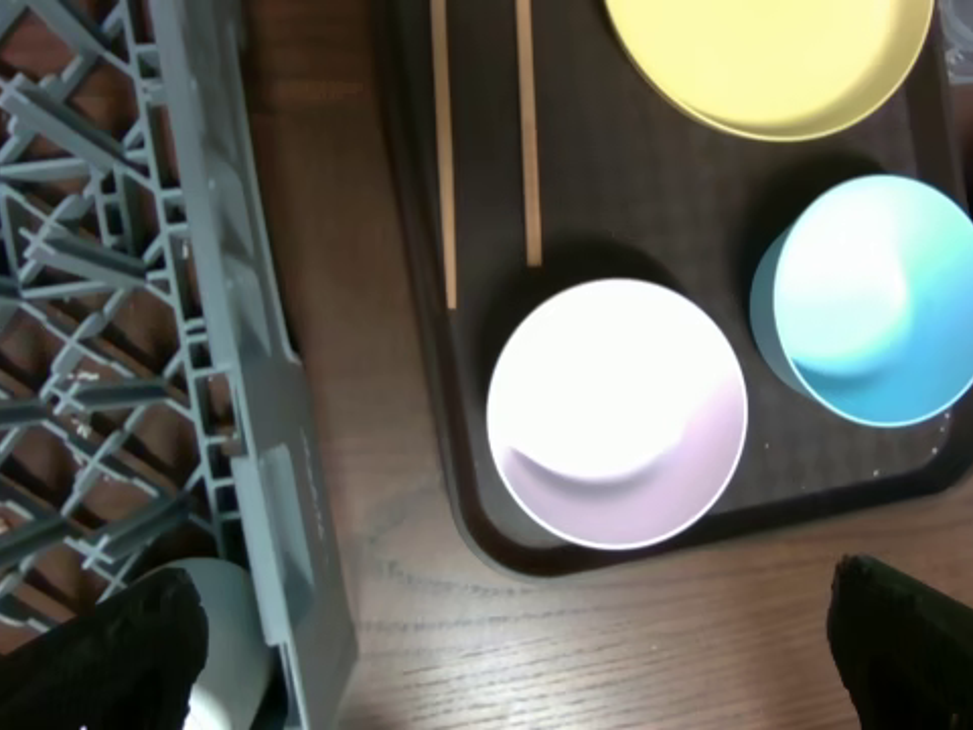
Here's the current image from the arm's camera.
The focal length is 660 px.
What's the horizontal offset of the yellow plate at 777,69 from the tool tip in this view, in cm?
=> Right by 14.5 centimeters.
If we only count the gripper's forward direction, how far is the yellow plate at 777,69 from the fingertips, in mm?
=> 316 millimeters.
